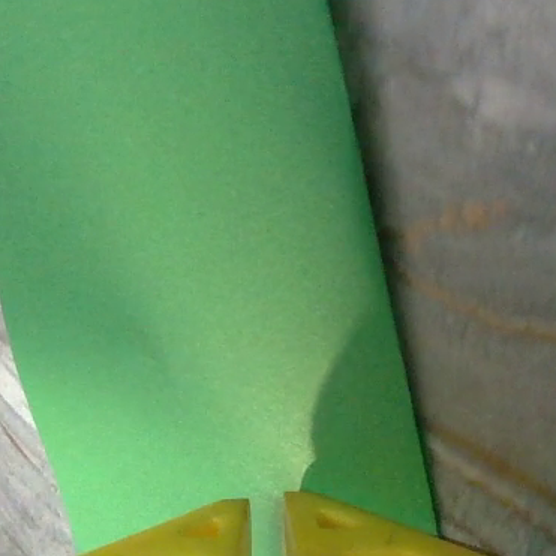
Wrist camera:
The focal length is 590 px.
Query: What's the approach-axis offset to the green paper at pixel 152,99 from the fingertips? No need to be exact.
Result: 2 cm
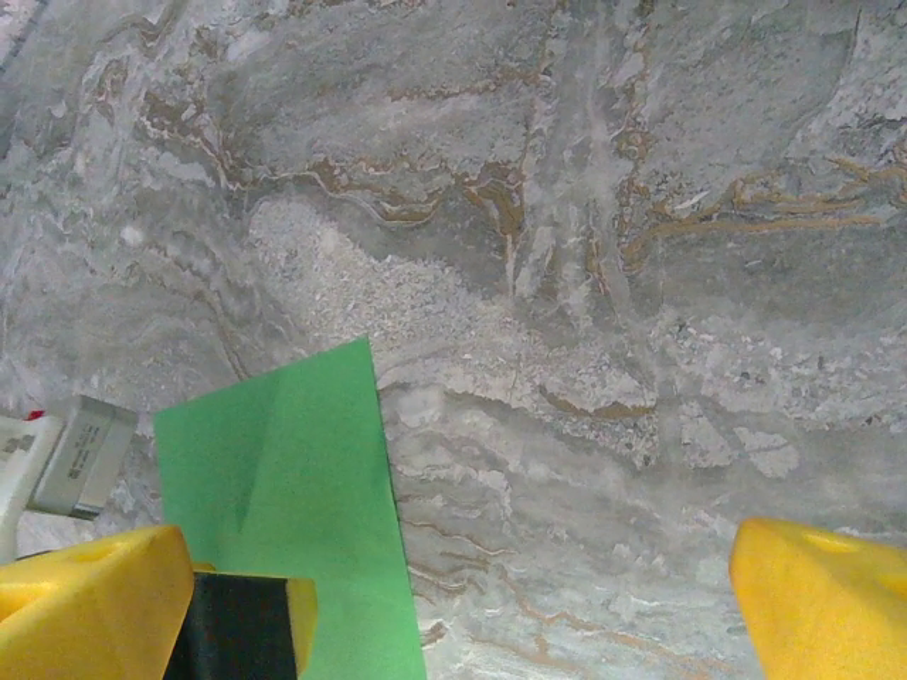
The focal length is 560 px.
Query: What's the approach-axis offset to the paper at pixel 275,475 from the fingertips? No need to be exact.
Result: 15 cm
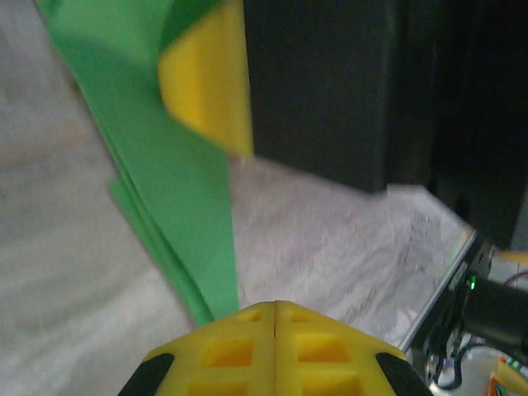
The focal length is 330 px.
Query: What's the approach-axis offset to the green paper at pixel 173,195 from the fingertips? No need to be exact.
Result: 3 cm
